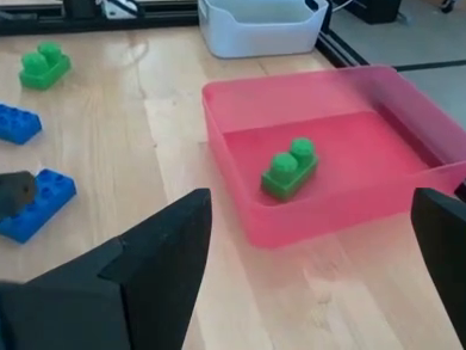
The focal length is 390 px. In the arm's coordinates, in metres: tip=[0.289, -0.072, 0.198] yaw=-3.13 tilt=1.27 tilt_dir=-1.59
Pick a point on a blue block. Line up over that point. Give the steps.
Blue block: pixel (19, 226)
Spot straight below the gripper: below the picture
Gap right in the picture ≈ -0.195 m
Gap up in the picture ≈ 0.121 m
Picture right, in the arm's axes = (cos(yaw), sin(yaw)) = (cos(-3.13), sin(-3.13)) = (-1.000, -0.012)
Picture up, in the arm's axes = (-sin(yaw), cos(yaw)) = (0.012, -1.000)
Move = gap right × picture right + gap up × picture up = -0.195 × (-1.000, -0.012) + 0.121 × (0.012, -1.000) = (0.196, -0.119) m
Target = tip + move = (0.289, -0.072) + (0.196, -0.119) = (0.485, -0.191) m
Length of the move = √(0.196² + (-0.119)²) = 0.229 m
Already lined up (within 0.02 m)? 0.229 ≥ 0.02, so no
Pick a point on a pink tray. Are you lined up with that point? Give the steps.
Pink tray: pixel (393, 147)
Spot straight below the gripper: below the picture
Gap right in the picture ≈ 0.151 m
Gap up in the picture ≈ 0.282 m
Picture right, in the arm's axes = (cos(yaw), sin(yaw)) = (cos(-3.13), sin(-3.13)) = (-1.000, -0.012)
Picture up, in the arm's axes = (-sin(yaw), cos(yaw)) = (0.012, -1.000)
Move = gap right × picture right + gap up × picture up = 0.151 × (-1.000, -0.012) + 0.282 × (0.012, -1.000) = (-0.148, -0.284) m
Target = tip + move = (0.289, -0.072) + (-0.148, -0.284) = (0.141, -0.356) m
Length of the move = √((-0.148)² + (-0.284)²) = 0.320 m
Lined up (within 0.02 m)? 0.320 ≥ 0.02, so no
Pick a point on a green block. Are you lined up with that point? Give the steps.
Green block: pixel (290, 171)
Spot straight below the gripper: below the picture
Gap right in the picture ≈ 0.020 m
Gap up in the picture ≈ 0.193 m
Picture right, in the arm's axes = (cos(yaw), sin(yaw)) = (cos(-3.13), sin(-3.13)) = (-1.000, -0.012)
Picture up, in the arm's axes = (-sin(yaw), cos(yaw)) = (0.012, -1.000)
Move = gap right × picture right + gap up × picture up = 0.020 × (-1.000, -0.012) + 0.193 × (0.012, -1.000) = (-0.018, -0.193) m
Target = tip + move = (0.289, -0.072) + (-0.018, -0.193) = (0.271, -0.265) m
Length of the move = √((-0.018)² + (-0.193)²) = 0.194 m
Lined up (within 0.02 m)? 0.194 ≥ 0.02, so no
